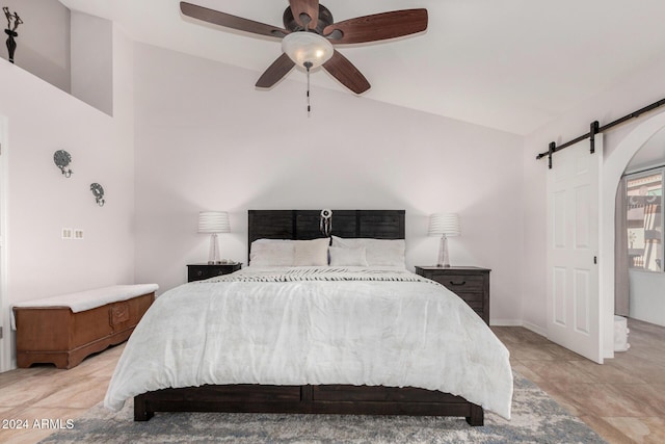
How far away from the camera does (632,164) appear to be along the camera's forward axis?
513cm

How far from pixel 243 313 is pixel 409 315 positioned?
37.7 inches

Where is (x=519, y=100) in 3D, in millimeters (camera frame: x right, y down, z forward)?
(1913, -1247, 3682)

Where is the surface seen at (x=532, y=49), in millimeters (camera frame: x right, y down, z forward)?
(1575, -1358, 2826)

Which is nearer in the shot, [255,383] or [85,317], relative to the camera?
[255,383]

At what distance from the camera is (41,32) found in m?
3.87

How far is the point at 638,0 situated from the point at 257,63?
364 centimetres

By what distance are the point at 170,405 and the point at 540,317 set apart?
389 centimetres

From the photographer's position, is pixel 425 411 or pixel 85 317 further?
pixel 85 317

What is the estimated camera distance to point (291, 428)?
6.60 feet

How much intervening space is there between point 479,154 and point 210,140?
3420 millimetres

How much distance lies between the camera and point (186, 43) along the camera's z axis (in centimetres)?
434

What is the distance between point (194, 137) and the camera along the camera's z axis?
4.62 m

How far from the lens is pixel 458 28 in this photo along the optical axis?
9.14 feet

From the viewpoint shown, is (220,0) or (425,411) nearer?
(425,411)

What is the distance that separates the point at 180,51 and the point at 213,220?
2.28 m

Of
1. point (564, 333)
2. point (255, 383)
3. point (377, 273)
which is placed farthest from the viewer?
point (564, 333)

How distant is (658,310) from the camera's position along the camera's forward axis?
4633 mm

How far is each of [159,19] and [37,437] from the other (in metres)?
3.97

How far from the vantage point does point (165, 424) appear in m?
2.05

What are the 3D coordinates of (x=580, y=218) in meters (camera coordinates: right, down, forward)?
(2.33, -0.03, 3.38)

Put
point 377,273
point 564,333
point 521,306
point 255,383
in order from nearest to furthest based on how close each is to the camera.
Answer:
point 255,383
point 377,273
point 564,333
point 521,306

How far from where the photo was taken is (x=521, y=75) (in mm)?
3227
